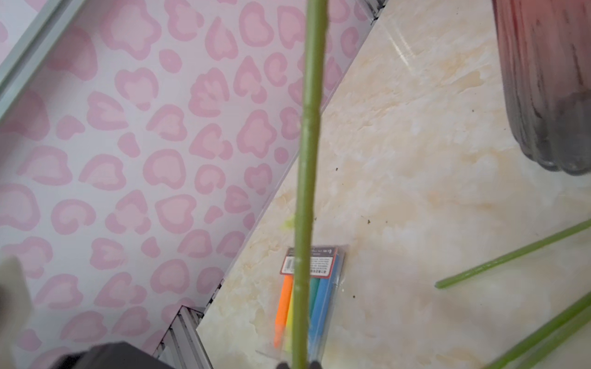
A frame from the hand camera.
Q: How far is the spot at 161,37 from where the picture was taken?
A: 52.4 centimeters
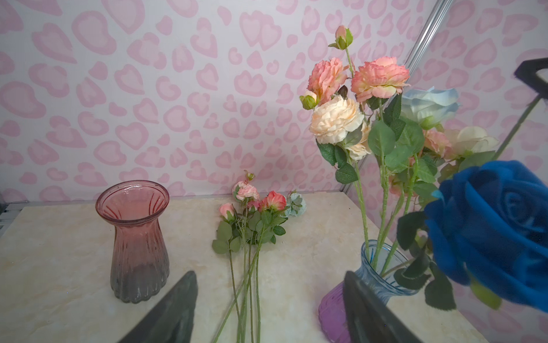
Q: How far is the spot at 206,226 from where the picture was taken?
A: 57.6 centimeters
